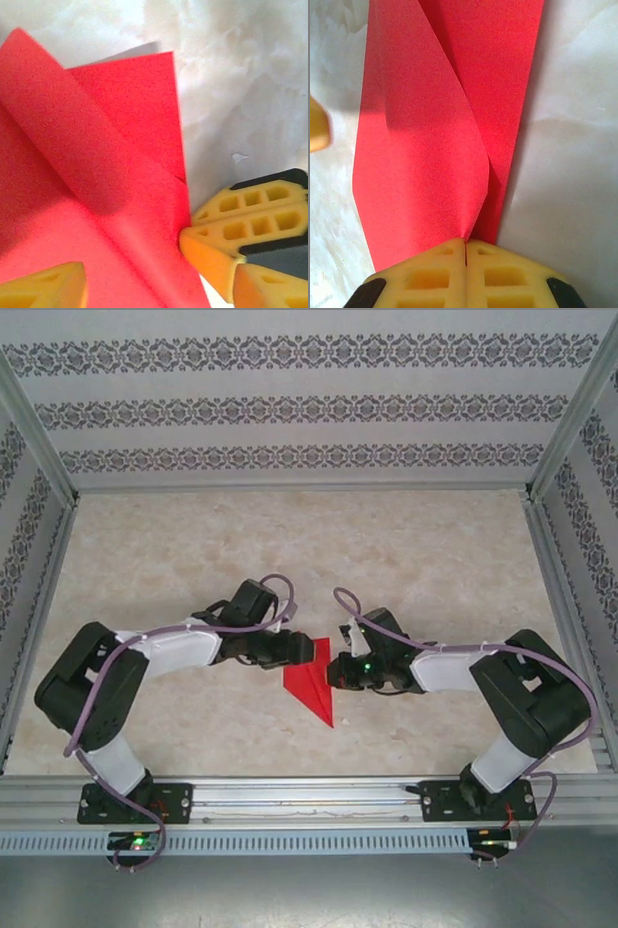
Aiming the tool tip at the paper near (55, 181) without moving forward requires 3.8 centimetres to the left and 1.9 centimetres up.
Along where the gripper points, the separation between its tips and the paper near (55, 181) is 2.7 centimetres.
